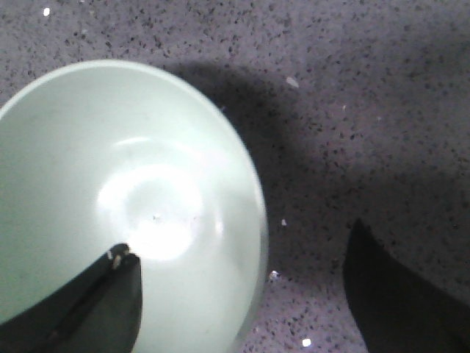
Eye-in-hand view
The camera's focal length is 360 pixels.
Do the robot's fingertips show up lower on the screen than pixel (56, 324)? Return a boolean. False.
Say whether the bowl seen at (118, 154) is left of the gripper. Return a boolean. true
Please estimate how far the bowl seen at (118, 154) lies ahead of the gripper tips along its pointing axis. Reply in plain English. Only counting the approach direction, the bowl seen at (118, 154) is forward of the fingertip plane by 8.3 cm.
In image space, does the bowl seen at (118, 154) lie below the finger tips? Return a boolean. False.
